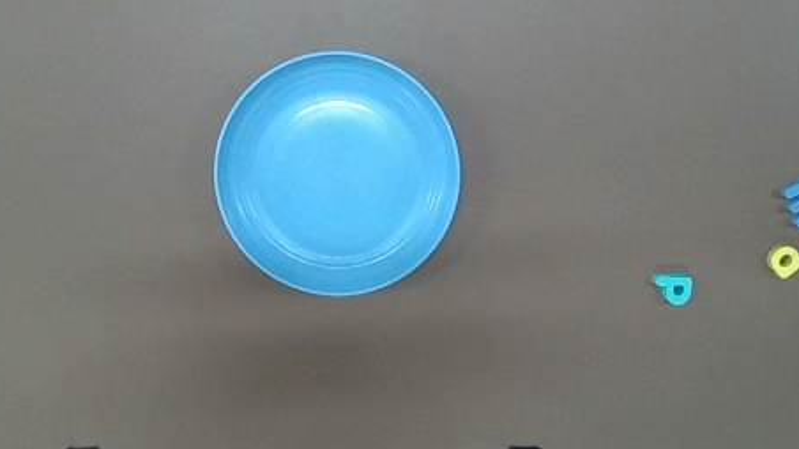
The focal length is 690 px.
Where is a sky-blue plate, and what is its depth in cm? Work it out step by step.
Location: (340, 172)
Edges: (213, 174), (460, 174)
Size in the image = 460 - 213 = 247 px
Physical size ~ 19.8 cm
Depth = focal length * physical size / size in the image = 690 * 19.8 / 247 = 55.3 cm
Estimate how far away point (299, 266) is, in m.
0.570
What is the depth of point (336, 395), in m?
0.601
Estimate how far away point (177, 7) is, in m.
0.554
